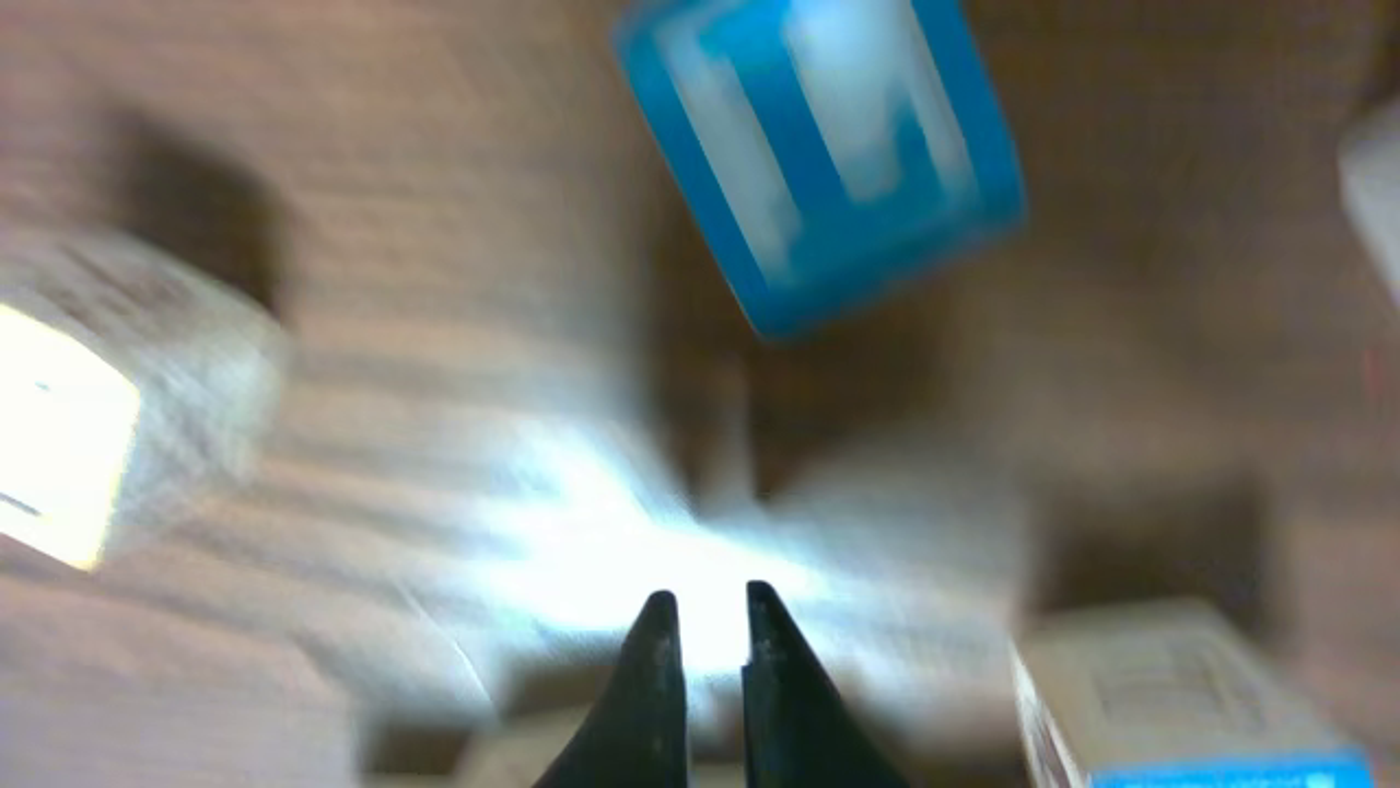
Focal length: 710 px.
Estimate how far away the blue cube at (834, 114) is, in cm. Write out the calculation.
Actual size ~ 3.0 cm
Edge pixels: (681, 189), (974, 47)
Size in the image = sqrt((974 - 681)**2 + (189 - 47)**2) = 326 px
Depth = focal length * actual size / size in the image = 710 * 3.0 / 326 = 6.5 cm
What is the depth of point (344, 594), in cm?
12.4
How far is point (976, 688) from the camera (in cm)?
11.6
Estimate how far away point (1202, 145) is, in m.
0.092
